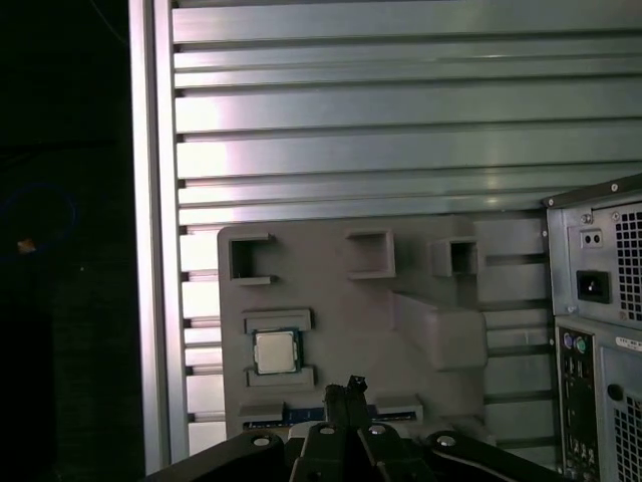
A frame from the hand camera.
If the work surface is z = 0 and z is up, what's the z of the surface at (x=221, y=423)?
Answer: 0mm
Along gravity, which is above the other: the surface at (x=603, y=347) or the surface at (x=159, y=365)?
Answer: the surface at (x=603, y=347)
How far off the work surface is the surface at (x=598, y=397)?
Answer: 57mm
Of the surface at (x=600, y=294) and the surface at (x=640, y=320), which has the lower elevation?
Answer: the surface at (x=600, y=294)
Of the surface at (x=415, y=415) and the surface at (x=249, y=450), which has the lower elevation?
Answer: the surface at (x=415, y=415)
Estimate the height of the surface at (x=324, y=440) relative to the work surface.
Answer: 240mm
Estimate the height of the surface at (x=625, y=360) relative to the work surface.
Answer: 83mm
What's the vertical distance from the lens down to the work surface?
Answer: 343mm
